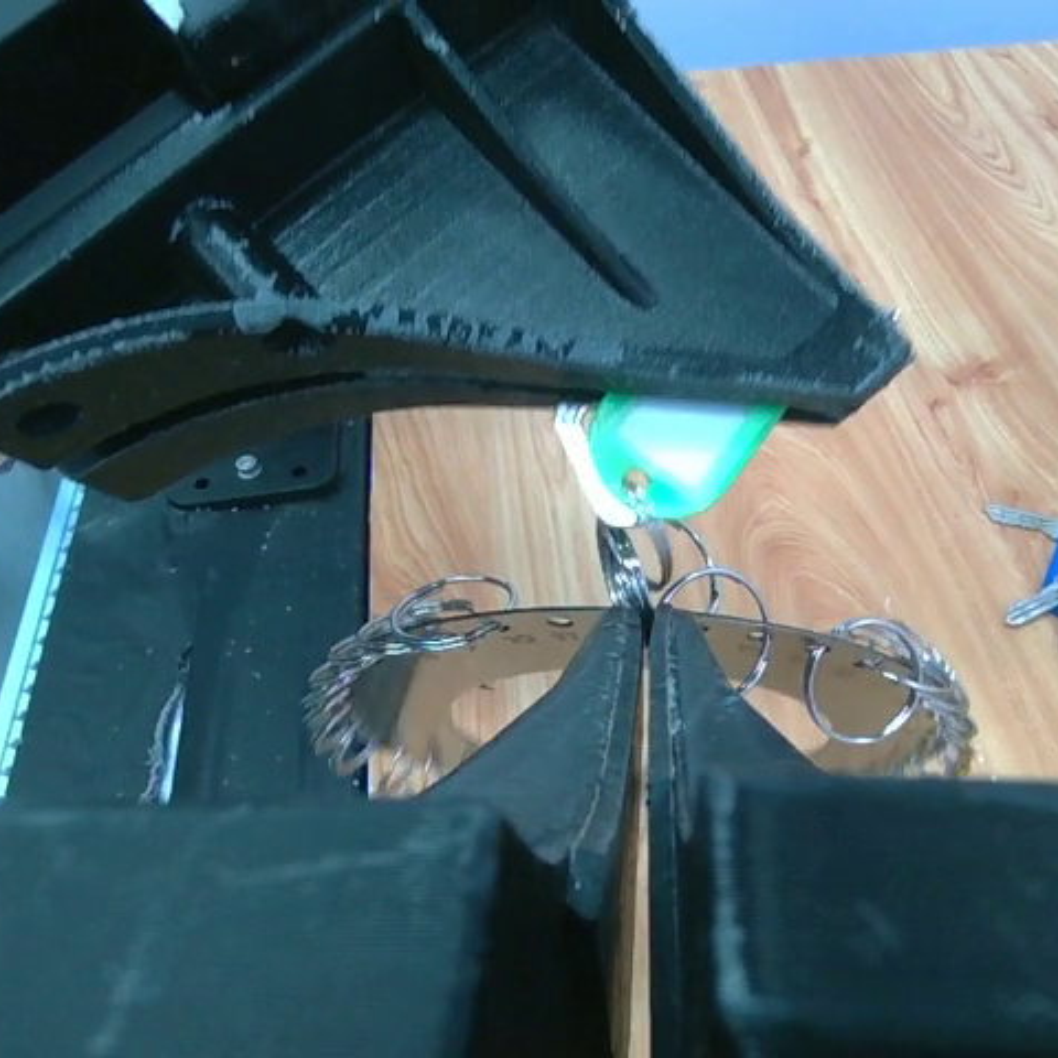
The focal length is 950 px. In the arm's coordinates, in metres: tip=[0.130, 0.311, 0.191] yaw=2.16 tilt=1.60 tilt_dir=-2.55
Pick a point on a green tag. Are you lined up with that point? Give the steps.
Green tag: at (671, 446)
Spot straight below the gripper: (619, 972)
Gap right in the image ~ 0.009 m
Gap up in the image ~ 0.011 m
Image right, in the arm's axes = (cos(yaw), sin(yaw)) = (cos(2.16), sin(2.16)) = (-0.556, 0.831)
Image up, in the arm's axes = (-sin(yaw), cos(yaw)) = (-0.831, -0.556)
Move = gap right * image right + gap up * image up = 0.009 * (-0.556, 0.831) + 0.011 * (-0.831, -0.556) = (-0.014, 0.001) m
Target = tip + move = (0.130, 0.311) + (-0.014, 0.001) = (0.116, 0.312) m
Length of the move = sqrt((-0.014)**2 + 0.001**2) = 0.014 m
Lined up (within 0.02 m)? 0.014 < 0.02, so yes
